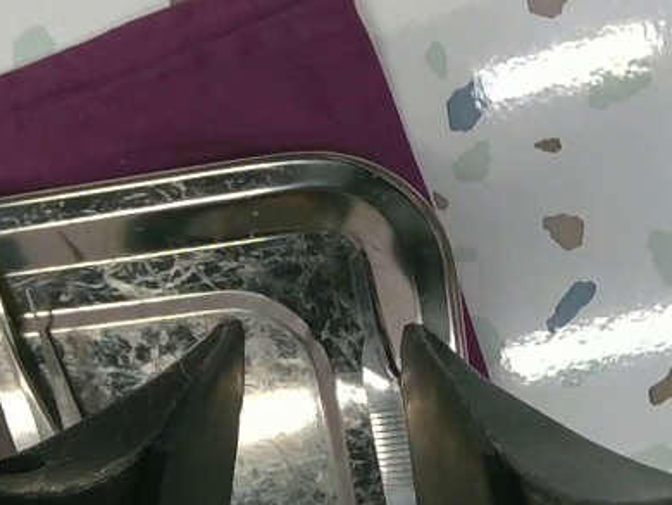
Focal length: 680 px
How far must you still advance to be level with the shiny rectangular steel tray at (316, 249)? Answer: 3.2cm.
